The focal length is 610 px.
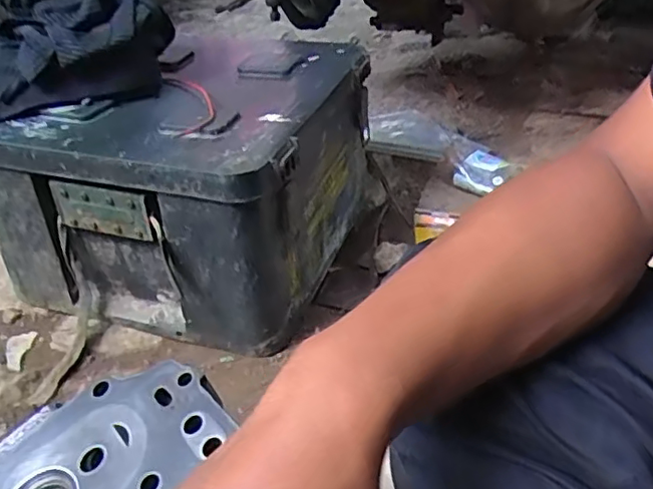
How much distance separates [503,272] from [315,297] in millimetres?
440

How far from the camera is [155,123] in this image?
60.9 cm

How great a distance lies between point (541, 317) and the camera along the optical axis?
308 millimetres

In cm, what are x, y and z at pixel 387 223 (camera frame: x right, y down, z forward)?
(8.7, -2.9, 86.6)

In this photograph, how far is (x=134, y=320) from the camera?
26.93 inches

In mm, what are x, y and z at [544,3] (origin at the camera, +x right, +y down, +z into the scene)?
(340, -376, 957)

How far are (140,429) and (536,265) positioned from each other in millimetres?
252

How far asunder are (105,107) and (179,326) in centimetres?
24.4

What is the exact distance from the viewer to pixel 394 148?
1.02 metres

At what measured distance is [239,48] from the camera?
0.76 m

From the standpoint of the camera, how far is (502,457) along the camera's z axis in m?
0.32

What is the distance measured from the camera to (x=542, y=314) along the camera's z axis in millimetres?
307

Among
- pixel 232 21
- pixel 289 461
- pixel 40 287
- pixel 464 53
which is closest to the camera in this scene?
pixel 289 461

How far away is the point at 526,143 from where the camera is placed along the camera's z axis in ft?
3.61

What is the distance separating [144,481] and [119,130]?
1.186 feet

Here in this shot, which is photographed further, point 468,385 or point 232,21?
point 232,21

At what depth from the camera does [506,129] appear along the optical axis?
3.761 feet

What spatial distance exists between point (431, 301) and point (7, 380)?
518 mm

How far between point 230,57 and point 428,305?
1.753 ft

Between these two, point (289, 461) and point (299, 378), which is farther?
point (299, 378)

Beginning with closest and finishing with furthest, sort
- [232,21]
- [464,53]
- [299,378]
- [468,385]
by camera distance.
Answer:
[299,378] → [468,385] → [464,53] → [232,21]

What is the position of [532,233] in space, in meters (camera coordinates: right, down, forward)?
(0.104, -0.005, 0.310)

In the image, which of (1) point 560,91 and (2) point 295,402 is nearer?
(2) point 295,402
